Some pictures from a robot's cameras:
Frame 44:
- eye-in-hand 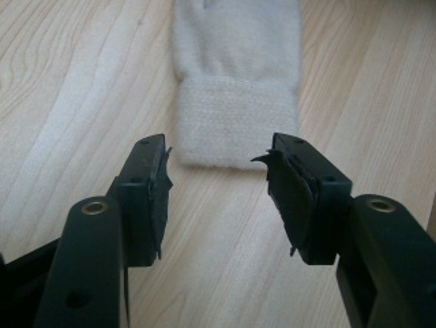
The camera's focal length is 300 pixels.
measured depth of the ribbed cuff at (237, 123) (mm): 180
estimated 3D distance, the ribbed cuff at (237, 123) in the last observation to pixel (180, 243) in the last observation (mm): 78
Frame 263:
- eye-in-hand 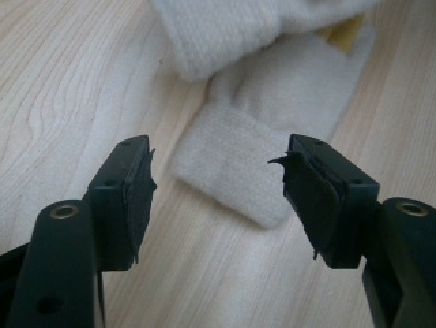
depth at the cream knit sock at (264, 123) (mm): 179
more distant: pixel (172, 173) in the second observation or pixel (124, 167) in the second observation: pixel (172, 173) in the second observation
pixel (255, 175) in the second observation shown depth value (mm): 172
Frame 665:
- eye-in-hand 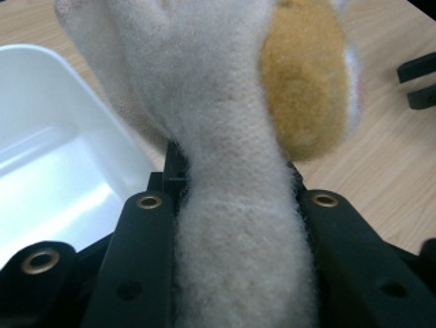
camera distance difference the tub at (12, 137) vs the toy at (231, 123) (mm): 193
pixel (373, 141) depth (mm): 354
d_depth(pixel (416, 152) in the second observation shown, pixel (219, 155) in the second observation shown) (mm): 47
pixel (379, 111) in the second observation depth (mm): 225
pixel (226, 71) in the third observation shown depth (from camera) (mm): 76
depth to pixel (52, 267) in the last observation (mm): 58
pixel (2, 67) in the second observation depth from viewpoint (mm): 180
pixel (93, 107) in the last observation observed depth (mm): 260
